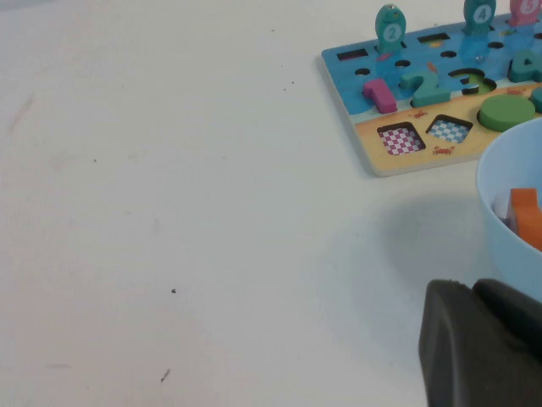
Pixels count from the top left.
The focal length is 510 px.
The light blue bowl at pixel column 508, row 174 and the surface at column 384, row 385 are 0.145 m apart.
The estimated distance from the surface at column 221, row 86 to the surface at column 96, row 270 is 0.234 m.
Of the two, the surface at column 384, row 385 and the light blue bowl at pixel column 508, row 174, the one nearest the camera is the surface at column 384, row 385.
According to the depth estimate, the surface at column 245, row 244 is 0.343 m from the camera.
